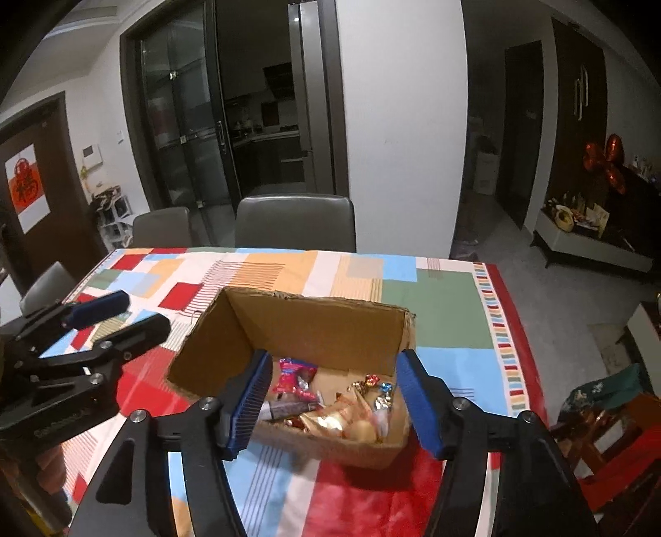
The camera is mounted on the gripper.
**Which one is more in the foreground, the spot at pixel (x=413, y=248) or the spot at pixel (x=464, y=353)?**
spot at pixel (x=464, y=353)

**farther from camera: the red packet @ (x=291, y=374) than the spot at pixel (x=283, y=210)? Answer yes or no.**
No.

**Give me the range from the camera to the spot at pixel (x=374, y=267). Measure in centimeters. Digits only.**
57.1

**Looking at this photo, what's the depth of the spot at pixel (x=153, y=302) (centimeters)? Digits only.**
53.3

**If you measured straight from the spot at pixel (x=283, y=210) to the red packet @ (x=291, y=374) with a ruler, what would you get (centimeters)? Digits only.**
49.9

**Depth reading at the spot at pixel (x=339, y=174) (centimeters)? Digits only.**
124.4

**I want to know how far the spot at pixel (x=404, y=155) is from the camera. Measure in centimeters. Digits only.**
110.5

